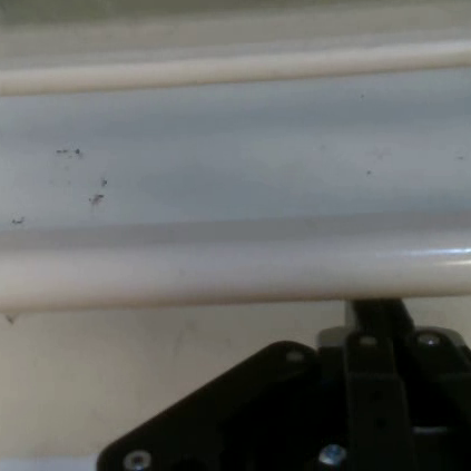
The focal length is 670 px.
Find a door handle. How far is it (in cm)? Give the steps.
Pixel: (228, 271)
Edge pixels: (248, 221), (252, 301)
Span in the image = sqrt((252 - 248)^2 + (301 - 221)^2) = 80 px
Actual span: about 1.8 cm
Distance = focal length * actual span / span in the image = 670 * 1.8 / 80 = 15.1 cm
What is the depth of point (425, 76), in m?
0.333
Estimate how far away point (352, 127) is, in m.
0.319
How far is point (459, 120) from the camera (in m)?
0.315
